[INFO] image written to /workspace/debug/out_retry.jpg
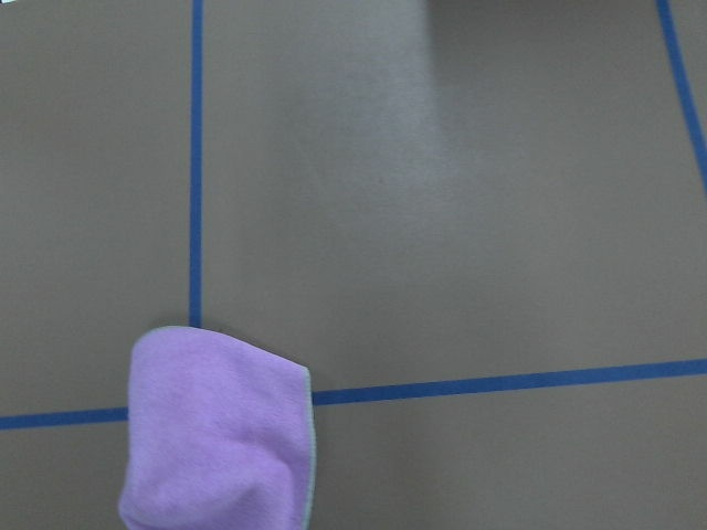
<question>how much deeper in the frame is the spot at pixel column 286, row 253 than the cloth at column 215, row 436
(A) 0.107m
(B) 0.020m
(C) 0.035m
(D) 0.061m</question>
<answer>(D)</answer>
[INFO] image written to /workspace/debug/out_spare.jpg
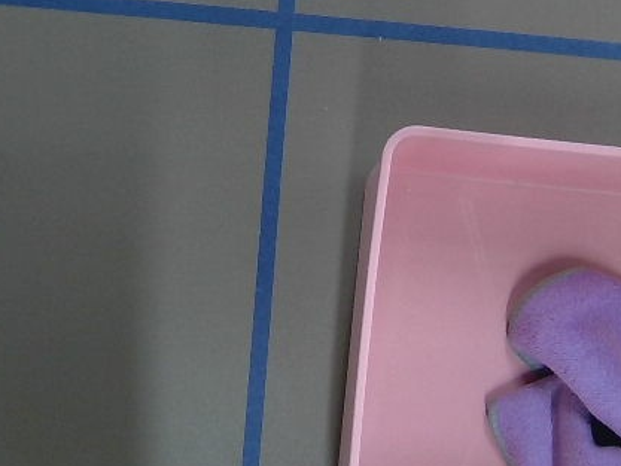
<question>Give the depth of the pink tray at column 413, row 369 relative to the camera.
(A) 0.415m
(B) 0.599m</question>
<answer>(A)</answer>
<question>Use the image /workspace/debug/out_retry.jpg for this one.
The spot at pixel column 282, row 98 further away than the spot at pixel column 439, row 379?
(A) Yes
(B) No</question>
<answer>(A)</answer>
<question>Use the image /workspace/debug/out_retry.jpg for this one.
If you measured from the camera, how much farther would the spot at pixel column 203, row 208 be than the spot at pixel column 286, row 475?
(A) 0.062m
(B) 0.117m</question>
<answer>(A)</answer>
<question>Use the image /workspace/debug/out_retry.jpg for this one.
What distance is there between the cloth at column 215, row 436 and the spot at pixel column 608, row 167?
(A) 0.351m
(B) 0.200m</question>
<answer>(A)</answer>
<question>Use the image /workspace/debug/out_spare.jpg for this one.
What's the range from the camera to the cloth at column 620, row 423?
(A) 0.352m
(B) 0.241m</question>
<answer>(A)</answer>
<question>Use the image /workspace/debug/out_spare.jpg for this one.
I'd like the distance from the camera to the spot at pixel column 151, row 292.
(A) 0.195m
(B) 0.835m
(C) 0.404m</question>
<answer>(C)</answer>
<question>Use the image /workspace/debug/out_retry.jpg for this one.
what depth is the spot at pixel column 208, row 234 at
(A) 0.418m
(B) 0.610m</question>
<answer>(A)</answer>
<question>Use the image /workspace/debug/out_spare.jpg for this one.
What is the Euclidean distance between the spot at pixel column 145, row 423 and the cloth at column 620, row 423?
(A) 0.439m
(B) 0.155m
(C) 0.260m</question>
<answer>(C)</answer>
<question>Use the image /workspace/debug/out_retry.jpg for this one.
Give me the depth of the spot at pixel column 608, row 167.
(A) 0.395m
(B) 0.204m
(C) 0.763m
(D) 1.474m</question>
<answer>(A)</answer>
